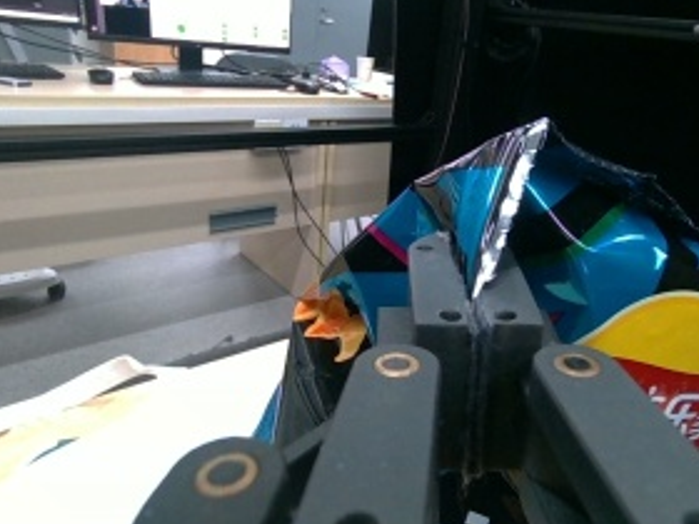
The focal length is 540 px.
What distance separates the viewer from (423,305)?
3.45 inches

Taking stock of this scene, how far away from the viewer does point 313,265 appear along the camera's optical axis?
5.983 ft

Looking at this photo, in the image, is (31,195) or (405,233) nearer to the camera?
(405,233)

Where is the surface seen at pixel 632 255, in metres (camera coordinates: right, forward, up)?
(0.062, 0.113, 0.001)

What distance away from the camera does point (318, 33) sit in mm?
2536

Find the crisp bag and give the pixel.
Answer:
(647, 310)

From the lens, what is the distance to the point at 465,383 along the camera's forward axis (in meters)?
0.084

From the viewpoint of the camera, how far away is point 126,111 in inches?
50.26

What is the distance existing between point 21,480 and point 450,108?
4.225 feet

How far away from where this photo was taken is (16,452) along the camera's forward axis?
471mm

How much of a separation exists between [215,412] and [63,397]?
187 mm

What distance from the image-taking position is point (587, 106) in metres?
1.270

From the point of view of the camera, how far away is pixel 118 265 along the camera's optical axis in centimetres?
208.0

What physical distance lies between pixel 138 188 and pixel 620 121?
3.913 ft

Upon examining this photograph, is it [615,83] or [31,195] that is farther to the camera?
[31,195]

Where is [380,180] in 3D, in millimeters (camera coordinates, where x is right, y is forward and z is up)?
(109, 1830, 276)

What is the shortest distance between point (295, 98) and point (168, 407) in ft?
4.192
